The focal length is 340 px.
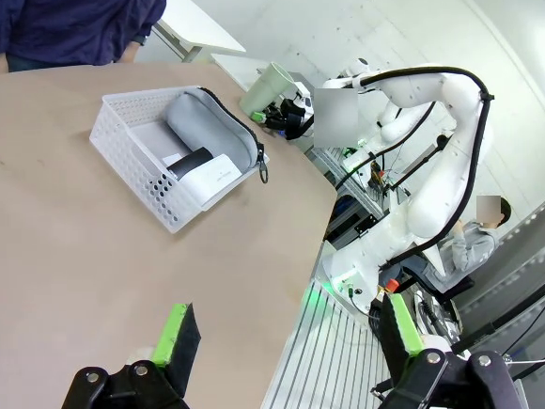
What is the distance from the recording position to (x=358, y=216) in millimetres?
2157

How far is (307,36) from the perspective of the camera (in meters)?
2.77

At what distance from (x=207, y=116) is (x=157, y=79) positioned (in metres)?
0.21

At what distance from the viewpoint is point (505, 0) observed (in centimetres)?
210.4

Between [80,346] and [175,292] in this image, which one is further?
[175,292]

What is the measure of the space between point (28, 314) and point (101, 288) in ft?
0.31

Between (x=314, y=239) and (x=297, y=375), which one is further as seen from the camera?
(x=314, y=239)

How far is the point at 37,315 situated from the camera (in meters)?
0.26

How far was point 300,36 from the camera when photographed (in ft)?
9.16

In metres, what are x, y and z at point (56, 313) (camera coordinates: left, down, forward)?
(0.210, 0.107, 0.275)

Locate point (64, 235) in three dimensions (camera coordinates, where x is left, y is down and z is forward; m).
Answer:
(0.234, 0.035, 0.333)

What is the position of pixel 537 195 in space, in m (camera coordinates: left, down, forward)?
(-2.534, -0.087, 2.549)

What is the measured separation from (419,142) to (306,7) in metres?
1.54

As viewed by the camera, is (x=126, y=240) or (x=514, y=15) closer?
(x=126, y=240)

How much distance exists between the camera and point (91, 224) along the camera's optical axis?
0.37 meters

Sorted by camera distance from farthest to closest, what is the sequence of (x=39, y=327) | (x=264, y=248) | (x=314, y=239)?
(x=314, y=239), (x=264, y=248), (x=39, y=327)

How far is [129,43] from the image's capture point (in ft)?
2.15

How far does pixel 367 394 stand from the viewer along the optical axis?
752 millimetres

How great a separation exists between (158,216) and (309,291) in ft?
1.67

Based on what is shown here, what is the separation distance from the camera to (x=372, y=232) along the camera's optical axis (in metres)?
0.93

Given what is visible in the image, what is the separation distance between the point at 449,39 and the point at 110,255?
3.05 metres

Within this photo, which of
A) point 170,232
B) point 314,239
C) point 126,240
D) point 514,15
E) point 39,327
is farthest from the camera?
point 514,15

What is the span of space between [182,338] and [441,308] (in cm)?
129.7
